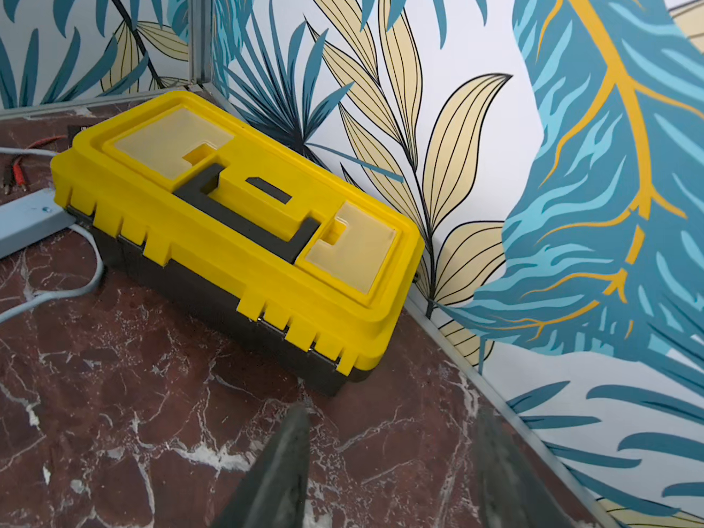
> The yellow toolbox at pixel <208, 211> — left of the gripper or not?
Yes.
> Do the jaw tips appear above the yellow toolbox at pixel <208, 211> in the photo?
No.
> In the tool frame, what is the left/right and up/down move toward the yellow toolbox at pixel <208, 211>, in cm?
17.4 cm to the left, 5.6 cm down.
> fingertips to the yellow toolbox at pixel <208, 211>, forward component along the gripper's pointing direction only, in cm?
24.3 cm.
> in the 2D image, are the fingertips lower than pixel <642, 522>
No.
